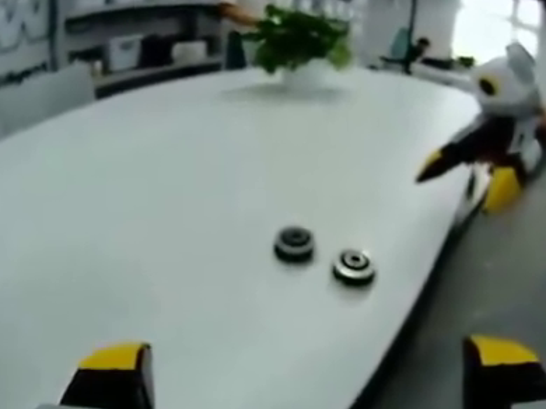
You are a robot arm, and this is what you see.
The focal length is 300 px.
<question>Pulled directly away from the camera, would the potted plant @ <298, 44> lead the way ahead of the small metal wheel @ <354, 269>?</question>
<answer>yes</answer>
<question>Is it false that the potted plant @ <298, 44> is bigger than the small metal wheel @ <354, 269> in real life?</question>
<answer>no</answer>
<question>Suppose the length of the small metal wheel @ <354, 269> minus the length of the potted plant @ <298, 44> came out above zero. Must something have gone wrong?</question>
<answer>yes</answer>
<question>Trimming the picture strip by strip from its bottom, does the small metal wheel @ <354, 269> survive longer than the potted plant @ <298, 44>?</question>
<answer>no</answer>
